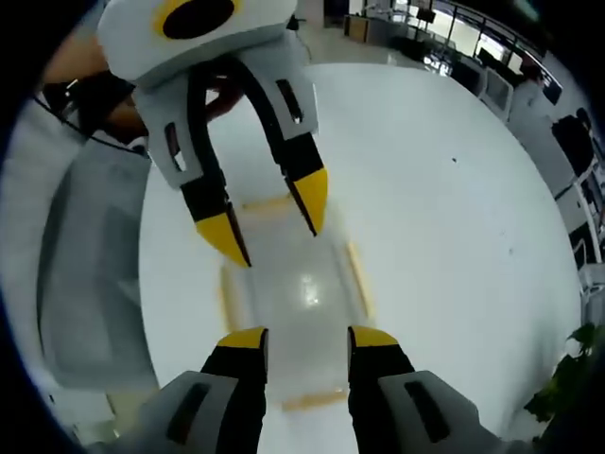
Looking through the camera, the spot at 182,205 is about 271 mm away.
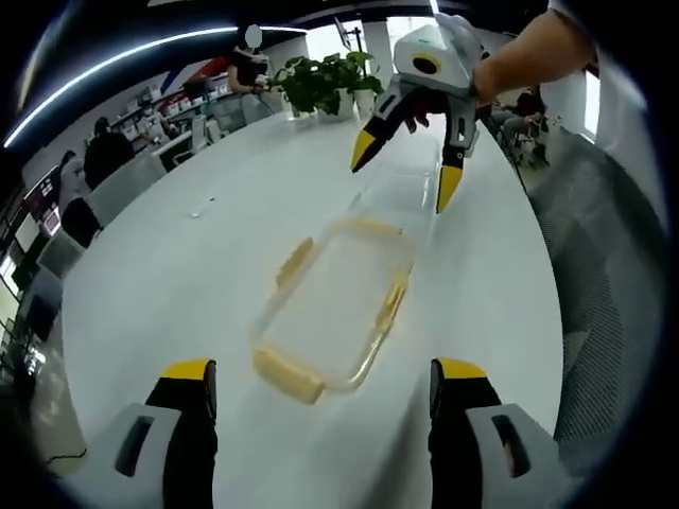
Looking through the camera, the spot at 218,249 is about 292 mm away.
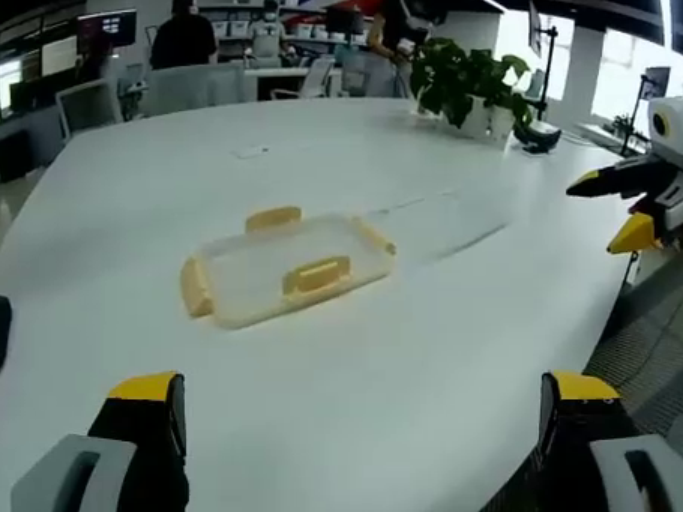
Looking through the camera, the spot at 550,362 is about 210 mm away.
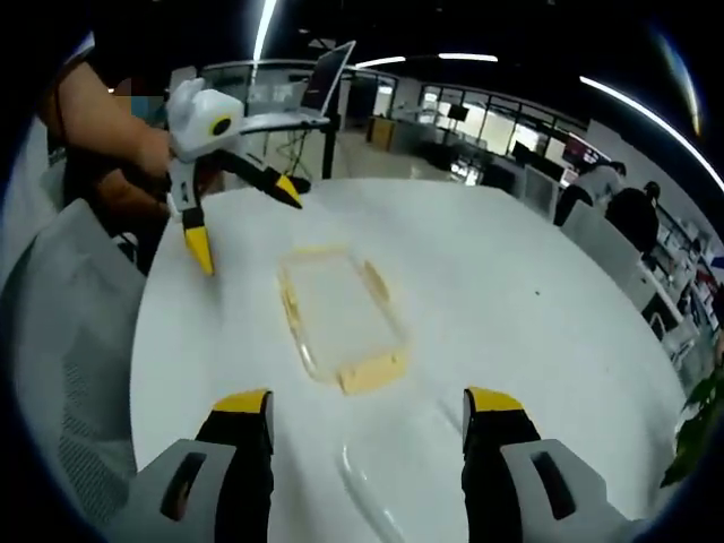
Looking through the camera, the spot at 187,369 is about 171 mm away.
